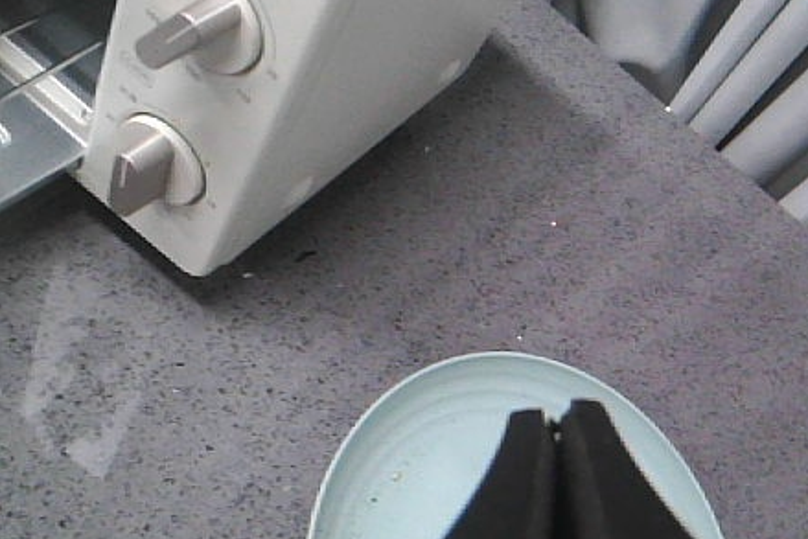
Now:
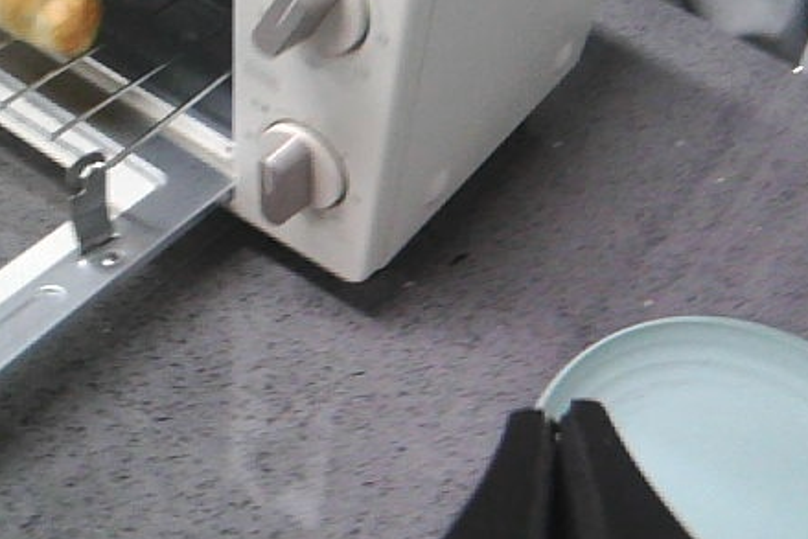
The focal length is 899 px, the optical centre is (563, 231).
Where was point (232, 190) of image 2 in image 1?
[81, 159]
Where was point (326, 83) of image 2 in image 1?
[204, 94]
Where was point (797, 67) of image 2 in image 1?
[668, 107]
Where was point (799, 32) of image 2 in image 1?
[677, 72]
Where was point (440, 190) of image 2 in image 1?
[300, 195]
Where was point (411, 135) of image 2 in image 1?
[281, 157]
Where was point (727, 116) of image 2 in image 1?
[595, 146]
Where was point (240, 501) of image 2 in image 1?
[32, 484]
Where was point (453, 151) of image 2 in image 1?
[321, 162]
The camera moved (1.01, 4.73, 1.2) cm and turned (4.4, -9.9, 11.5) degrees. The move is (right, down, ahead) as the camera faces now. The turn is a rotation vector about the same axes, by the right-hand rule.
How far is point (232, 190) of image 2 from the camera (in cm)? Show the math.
Same point in image 1: (81, 159)
Lens distortion: small
Corrected for the turn = (81, 159) rotated by (-4.4, 9.9, -11.5) degrees = (267, 306)
Parallax in y = 306 - 190 = 116 px
Pixels from centre = 306 - 231 = 75 px
Depth = (focal length * move down - pixels from centre * move ahead) / parallax = (899 * 4.73 - 75 * 1.2) / 116 = (4252.27 - 90) / 116 = 4162.27 / 116 = 35.9 cm
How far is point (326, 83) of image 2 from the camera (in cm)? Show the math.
Same point in image 1: (204, 94)
Lens distortion: small
Corrected for the turn = (204, 94) rotated by (-4.4, 9.9, -11.5) degrees = (363, 224)
Parallax in y = 224 - 83 = 141 px
Pixels from centre = 224 - 231 = -7 px
Depth = (focal length * move down - pixels from centre * move ahead) / parallax = (899 * 4.73 - (-7) * 1.2) / 141 = (4252.27 - (-8.4)) / 141 = 4260.67 / 141 = 30.2 cm
